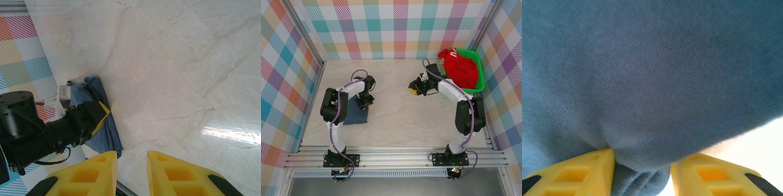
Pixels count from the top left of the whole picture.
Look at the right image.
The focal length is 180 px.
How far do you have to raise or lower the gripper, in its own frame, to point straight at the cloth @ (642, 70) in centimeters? 5 cm up.
